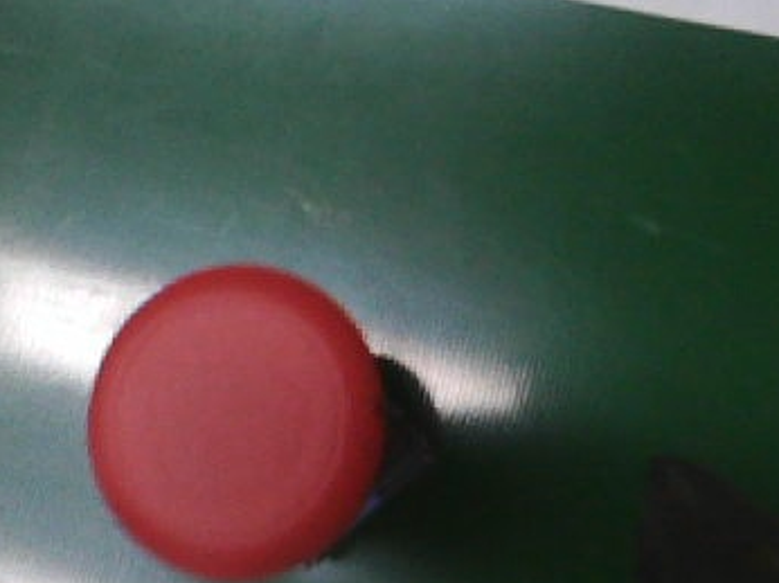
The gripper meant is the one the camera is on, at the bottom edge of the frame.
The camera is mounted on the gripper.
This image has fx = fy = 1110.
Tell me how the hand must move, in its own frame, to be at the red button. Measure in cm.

Left: 0.5 cm, up: 1.8 cm, back: 0.0 cm

